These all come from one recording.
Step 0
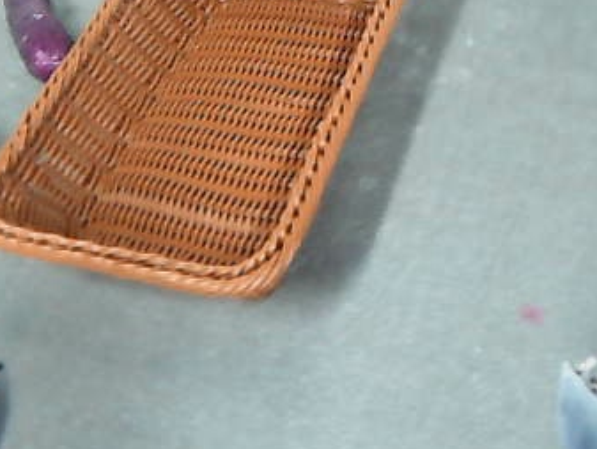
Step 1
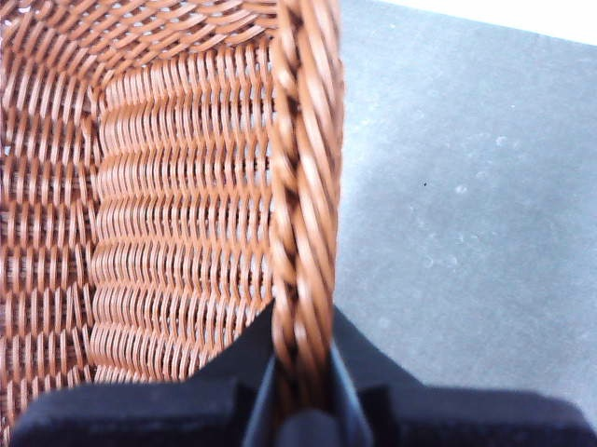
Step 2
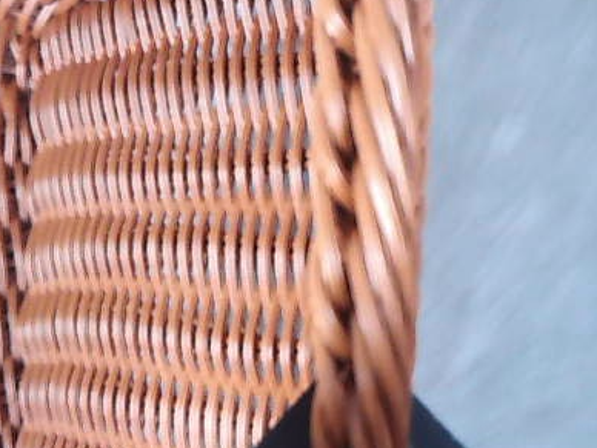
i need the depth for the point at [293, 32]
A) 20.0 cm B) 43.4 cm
A)
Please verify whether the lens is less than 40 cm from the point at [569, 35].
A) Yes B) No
A)
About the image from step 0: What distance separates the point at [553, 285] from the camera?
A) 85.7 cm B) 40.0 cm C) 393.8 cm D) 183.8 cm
B)
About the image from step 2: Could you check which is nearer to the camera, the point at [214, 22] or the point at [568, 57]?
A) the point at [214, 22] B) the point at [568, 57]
A)
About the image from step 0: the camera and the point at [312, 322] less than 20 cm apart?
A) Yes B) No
B)
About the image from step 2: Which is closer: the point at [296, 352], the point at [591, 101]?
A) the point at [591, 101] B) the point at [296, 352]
B)
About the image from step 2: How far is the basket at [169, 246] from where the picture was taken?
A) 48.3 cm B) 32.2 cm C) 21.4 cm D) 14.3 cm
C)
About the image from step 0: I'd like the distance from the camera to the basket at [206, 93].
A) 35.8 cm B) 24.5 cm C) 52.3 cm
C)
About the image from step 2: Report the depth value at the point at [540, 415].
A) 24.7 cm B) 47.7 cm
A)
